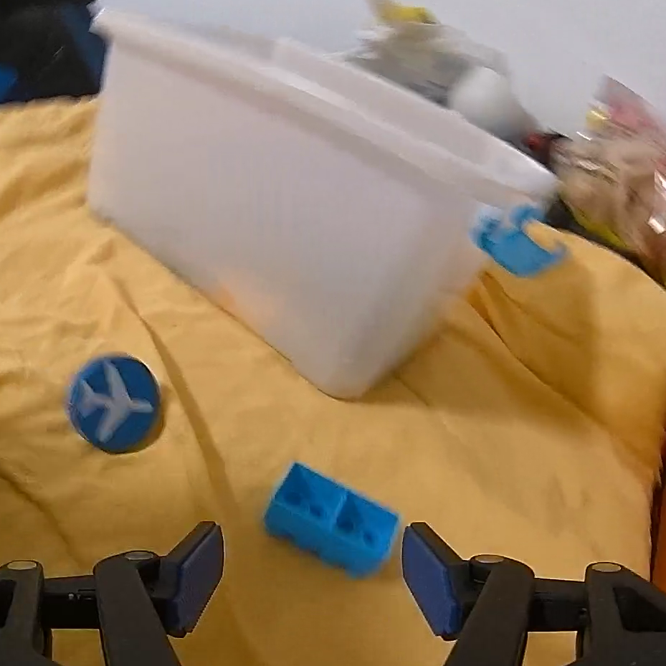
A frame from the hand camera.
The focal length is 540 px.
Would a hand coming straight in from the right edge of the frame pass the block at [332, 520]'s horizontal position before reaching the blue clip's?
No
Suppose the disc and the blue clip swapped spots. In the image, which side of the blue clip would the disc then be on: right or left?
Right
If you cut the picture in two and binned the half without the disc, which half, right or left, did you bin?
Right
